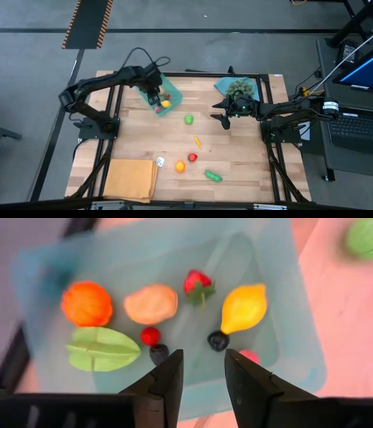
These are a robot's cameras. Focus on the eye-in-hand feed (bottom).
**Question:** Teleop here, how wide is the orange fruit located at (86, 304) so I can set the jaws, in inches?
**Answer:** Around 2 inches.

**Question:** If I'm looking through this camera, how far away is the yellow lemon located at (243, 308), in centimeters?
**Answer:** Around 18 centimeters.

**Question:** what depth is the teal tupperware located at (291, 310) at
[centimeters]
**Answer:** Around 22 centimeters.

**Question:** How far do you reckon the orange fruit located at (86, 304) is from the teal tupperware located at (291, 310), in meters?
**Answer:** Around 0.23 meters.

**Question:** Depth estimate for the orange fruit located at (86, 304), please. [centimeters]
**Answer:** Around 20 centimeters.

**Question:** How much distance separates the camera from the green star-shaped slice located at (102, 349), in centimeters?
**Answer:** Around 20 centimeters.

